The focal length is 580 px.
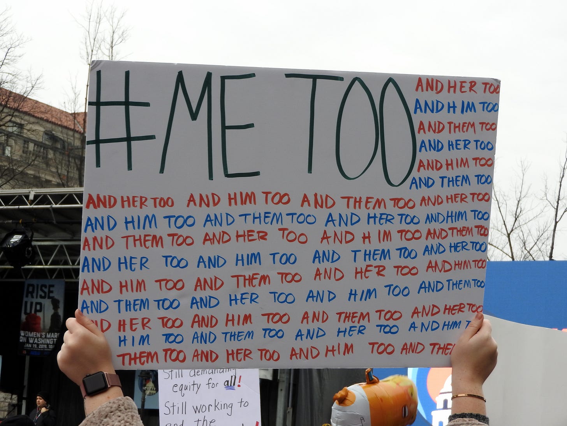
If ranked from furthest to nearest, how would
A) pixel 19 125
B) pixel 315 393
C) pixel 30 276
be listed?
pixel 19 125
pixel 30 276
pixel 315 393

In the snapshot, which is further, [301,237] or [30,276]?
[30,276]

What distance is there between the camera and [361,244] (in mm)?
1892

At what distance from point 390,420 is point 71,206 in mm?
6378

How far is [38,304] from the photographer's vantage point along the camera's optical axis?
448 inches

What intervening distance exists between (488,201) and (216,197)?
35.1 inches

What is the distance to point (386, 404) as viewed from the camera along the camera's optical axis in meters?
4.38

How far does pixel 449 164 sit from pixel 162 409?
3.12 m

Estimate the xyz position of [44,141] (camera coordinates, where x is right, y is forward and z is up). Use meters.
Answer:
(-12.49, 30.50, 3.72)

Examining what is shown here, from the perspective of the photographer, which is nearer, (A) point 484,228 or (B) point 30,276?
(A) point 484,228

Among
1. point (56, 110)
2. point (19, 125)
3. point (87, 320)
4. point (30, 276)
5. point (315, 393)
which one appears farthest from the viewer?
point (56, 110)

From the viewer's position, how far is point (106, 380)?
1.43 m

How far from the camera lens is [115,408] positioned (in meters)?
1.33

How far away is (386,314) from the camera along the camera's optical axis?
1863mm

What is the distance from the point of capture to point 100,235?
177 centimetres

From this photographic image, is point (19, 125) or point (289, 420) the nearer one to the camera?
point (289, 420)

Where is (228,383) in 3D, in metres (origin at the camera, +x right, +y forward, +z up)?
(-0.42, 4.46, -1.30)

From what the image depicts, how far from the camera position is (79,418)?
527 inches

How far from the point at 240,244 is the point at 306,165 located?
1.09 feet

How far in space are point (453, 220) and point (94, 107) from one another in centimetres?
119

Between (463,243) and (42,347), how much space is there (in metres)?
11.1

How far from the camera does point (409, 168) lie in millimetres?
1917

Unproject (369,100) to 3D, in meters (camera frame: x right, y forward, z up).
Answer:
(0.28, 1.90, 0.37)
